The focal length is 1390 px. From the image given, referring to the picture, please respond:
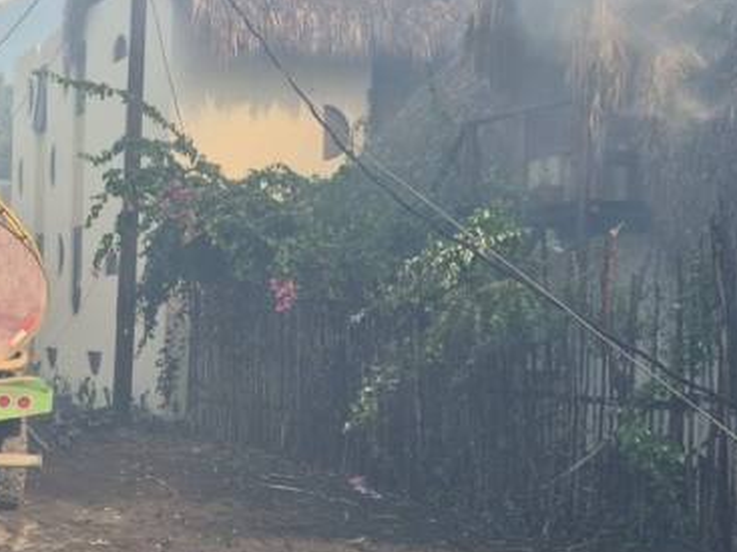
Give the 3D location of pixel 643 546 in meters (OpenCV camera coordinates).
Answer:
(1.68, 1.69, 9.02)

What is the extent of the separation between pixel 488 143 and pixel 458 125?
15.3 inches

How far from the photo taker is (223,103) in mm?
19192

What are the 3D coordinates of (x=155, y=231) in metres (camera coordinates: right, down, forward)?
(-2.42, -0.51, 15.77)

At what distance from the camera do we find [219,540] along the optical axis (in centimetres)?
944

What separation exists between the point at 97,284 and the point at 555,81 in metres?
10.7

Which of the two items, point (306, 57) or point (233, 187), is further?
point (306, 57)

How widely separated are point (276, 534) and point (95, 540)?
1.29 meters

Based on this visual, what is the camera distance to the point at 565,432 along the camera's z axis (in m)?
9.75

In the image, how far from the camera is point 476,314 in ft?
33.5

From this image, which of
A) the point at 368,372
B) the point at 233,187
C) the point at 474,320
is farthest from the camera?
the point at 233,187

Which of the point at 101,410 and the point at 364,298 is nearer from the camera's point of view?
the point at 364,298

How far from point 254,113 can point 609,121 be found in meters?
7.82

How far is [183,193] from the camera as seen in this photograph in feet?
49.8

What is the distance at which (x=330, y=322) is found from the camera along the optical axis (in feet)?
43.3

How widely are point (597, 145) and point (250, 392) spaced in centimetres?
450

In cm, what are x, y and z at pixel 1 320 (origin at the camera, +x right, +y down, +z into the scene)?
(-276, 33, 1026)

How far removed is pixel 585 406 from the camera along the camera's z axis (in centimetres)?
962

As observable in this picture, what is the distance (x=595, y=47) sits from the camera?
12503 millimetres

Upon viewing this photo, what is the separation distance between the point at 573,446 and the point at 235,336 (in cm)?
626

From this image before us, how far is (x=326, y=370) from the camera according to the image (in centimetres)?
1317

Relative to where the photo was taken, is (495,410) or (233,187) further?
(233,187)

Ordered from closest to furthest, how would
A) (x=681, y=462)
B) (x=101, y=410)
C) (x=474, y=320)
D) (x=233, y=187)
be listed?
(x=681, y=462) → (x=474, y=320) → (x=233, y=187) → (x=101, y=410)
